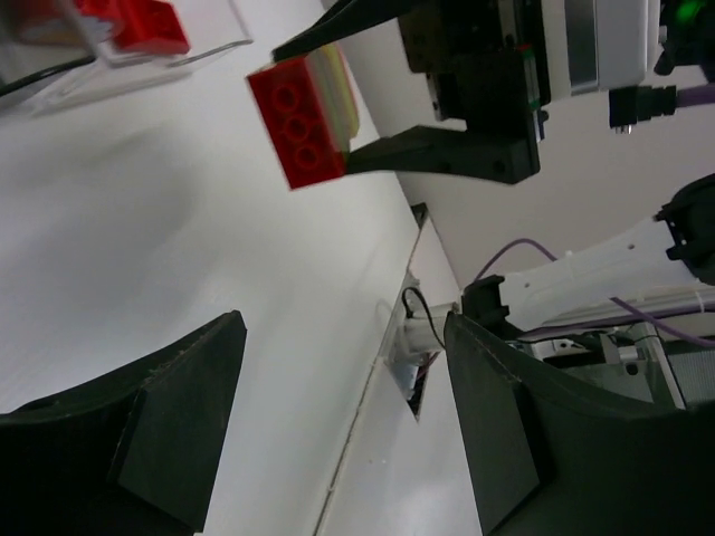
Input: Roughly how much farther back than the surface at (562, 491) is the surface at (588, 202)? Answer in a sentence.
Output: The surface at (588, 202) is farther from the camera than the surface at (562, 491) by 0.723 m.
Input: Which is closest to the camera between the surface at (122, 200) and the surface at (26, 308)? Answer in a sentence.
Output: Comparing the surface at (122, 200) with the surface at (26, 308), the nearer to the camera is the surface at (26, 308).
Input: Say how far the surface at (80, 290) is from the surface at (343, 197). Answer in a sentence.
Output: Measured in 3D, the distance from the surface at (80, 290) to the surface at (343, 197) is 0.371 m.
